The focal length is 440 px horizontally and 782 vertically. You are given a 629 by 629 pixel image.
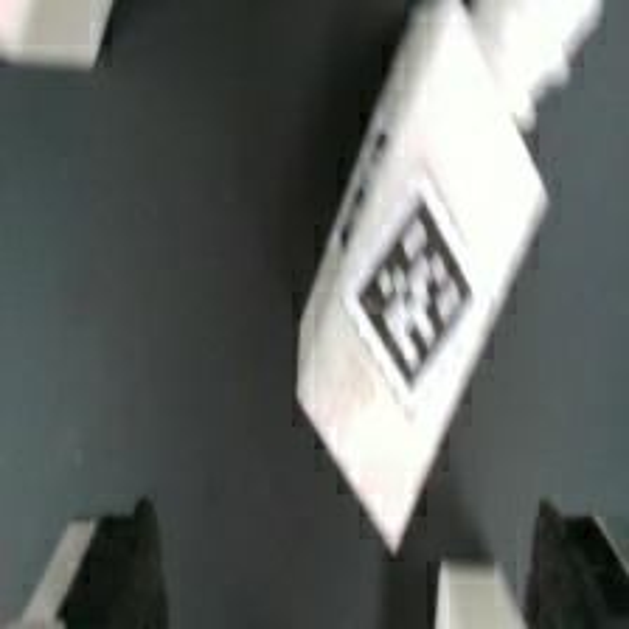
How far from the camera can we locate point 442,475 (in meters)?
0.15

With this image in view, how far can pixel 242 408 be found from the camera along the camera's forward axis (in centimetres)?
14.9

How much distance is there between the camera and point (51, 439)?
0.15 metres

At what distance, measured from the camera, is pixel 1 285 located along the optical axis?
14.1cm

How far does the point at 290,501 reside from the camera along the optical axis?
0.15 m

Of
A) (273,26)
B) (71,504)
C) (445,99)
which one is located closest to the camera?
(445,99)

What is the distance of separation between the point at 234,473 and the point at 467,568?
3.32 inches

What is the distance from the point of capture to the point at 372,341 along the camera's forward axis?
0.343ft

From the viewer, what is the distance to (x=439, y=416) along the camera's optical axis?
0.352 ft

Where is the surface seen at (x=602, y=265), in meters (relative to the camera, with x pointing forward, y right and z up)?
(0.144, 0.091, 0.008)

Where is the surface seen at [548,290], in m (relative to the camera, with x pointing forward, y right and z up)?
(0.144, 0.075, 0.003)

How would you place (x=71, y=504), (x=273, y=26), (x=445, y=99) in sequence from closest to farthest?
1. (x=445, y=99)
2. (x=273, y=26)
3. (x=71, y=504)

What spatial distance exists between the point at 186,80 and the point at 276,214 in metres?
0.03

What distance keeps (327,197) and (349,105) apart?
1.7 cm

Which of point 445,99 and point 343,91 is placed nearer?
point 445,99

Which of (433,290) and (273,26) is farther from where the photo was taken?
(273,26)

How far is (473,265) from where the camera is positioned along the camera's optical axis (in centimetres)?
10.3

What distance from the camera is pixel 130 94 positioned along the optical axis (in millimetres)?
133

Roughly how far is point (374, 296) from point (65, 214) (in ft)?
0.33

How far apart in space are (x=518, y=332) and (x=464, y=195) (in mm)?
58

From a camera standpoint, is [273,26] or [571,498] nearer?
[273,26]

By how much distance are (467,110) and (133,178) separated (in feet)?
0.32

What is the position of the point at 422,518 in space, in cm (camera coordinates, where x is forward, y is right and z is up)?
(15.6, 3.7, -4.1)
